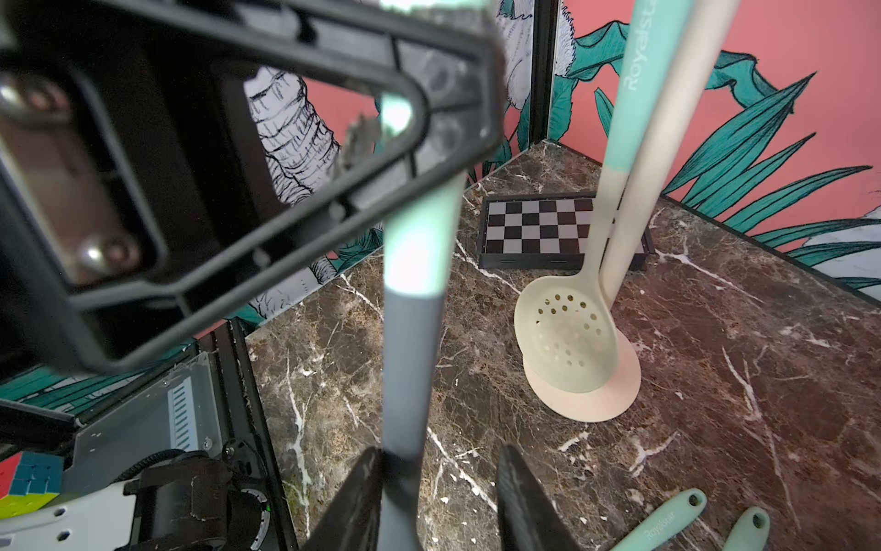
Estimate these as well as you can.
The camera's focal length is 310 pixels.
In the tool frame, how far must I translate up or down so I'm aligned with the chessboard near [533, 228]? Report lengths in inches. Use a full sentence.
In the gripper's own frame, the vertical correction needed to align with the chessboard near [533, 228] is 2.3 inches down.
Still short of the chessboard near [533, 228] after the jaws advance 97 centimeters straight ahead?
No.
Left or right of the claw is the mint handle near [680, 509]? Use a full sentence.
To reach the mint handle near [680, 509], the hand has to go right.
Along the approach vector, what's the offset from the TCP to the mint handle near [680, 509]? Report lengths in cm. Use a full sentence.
For the fingertips to be even with the mint handle near [680, 509], the arm must advance 11.3 centimeters.
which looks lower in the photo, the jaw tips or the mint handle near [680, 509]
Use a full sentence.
In the photo, the mint handle near [680, 509] appears lower than the jaw tips.
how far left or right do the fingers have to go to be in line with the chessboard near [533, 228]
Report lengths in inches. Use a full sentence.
The lateral shift required before the jaws line up with the chessboard near [533, 228] is 6.0 inches right.
